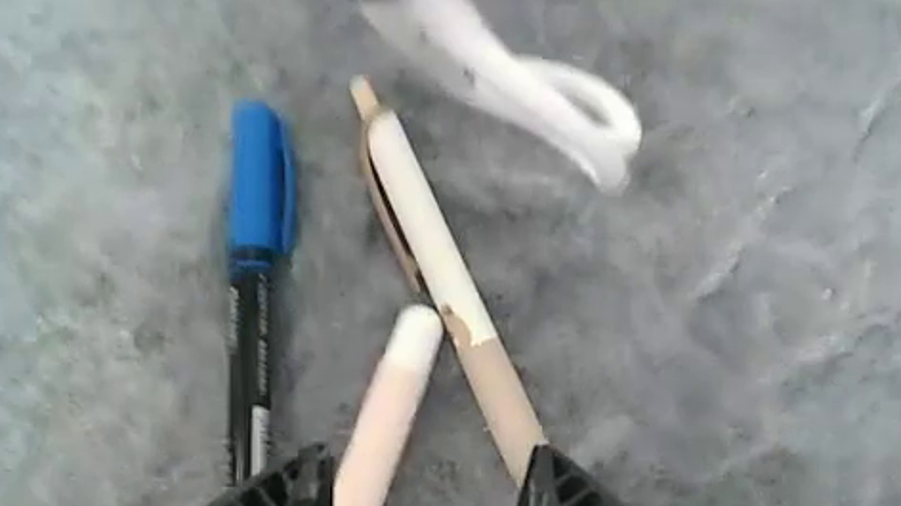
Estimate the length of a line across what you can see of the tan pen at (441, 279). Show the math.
Physical size ≈ 1.2 cm
Edge pixels: (421, 289), (466, 268)
Apparent size = √((466 − 421)² + (289 − 268)²) = 50 px
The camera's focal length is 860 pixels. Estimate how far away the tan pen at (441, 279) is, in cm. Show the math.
Depth = focal length × physical size ÷ apparent size = 860 × 1.2 ÷ 50 = 20.6 cm
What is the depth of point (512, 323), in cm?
21.3
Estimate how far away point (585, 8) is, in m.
0.233
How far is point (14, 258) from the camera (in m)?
0.234
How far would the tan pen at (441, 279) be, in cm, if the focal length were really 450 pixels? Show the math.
Depth = focal length × physical size ÷ apparent size = 450 × 1.2 ÷ 50 = 10.8 cm
